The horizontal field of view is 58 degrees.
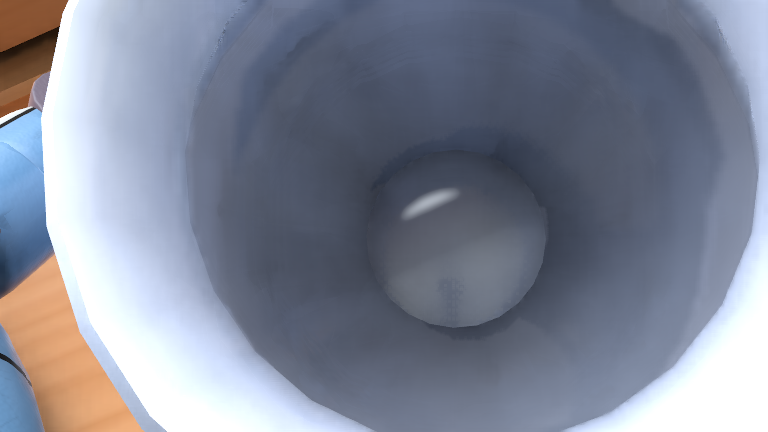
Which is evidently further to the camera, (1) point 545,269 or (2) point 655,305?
(1) point 545,269

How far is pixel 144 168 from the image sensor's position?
74 millimetres

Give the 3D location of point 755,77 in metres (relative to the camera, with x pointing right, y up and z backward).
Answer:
(0.040, 0.015, -0.075)

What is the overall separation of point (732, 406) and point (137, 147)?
0.063m

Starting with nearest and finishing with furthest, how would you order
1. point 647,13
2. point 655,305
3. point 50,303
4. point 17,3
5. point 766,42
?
point 766,42
point 647,13
point 655,305
point 17,3
point 50,303

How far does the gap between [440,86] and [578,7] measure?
0.170ft

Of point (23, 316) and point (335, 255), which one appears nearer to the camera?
point (335, 255)

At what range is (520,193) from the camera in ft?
0.678

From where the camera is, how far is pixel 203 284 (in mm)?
78

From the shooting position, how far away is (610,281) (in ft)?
0.581

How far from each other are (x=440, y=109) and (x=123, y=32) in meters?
0.133

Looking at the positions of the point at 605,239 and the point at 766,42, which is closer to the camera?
the point at 766,42

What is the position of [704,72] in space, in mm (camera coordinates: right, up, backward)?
(58, 26, -126)

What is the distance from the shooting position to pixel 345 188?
199mm

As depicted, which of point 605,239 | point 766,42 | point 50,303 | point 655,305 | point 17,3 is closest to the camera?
point 766,42

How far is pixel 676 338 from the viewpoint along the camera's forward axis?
0.452 feet

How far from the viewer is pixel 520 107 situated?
0.620 ft

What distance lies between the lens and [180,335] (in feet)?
0.228

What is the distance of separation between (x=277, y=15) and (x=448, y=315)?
0.346 feet

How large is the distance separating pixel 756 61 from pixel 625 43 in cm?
7.3

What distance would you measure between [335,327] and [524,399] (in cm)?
5.1

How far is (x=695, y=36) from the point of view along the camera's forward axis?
0.401 feet

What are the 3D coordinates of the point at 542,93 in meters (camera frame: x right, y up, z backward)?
(0.041, 0.032, -0.182)
